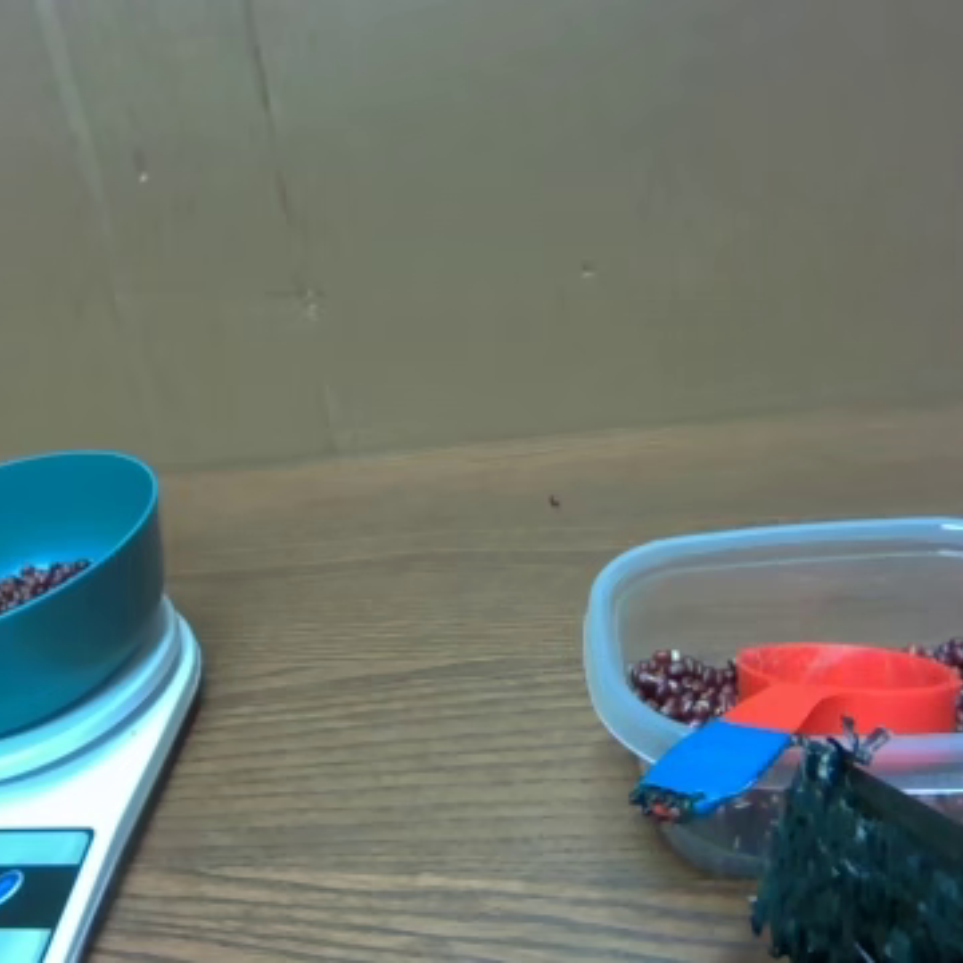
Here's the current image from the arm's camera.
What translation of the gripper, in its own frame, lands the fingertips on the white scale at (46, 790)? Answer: 5.0 in left, 7.3 in down, 7.4 in forward.
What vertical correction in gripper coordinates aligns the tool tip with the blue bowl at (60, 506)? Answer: 5.2 in down.
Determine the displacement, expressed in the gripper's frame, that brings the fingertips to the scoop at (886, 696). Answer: 6.0 in right, 3.6 in down, 5.2 in forward.
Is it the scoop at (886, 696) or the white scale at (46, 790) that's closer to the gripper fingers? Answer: The scoop.
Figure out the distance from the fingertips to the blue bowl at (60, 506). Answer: 15.6 in.
